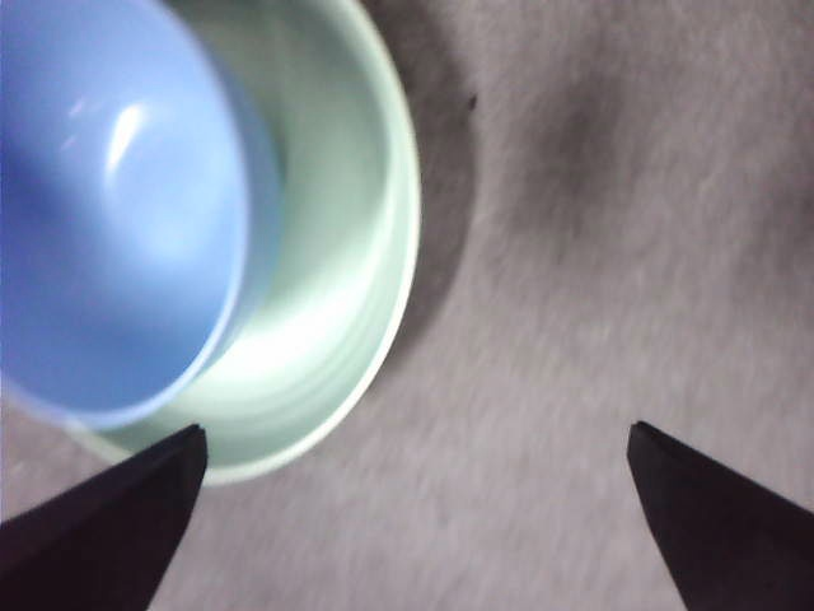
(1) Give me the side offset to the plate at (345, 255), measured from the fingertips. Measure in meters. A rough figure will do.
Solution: 0.03 meters left
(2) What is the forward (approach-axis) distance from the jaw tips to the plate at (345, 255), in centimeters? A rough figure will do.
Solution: 10 centimeters
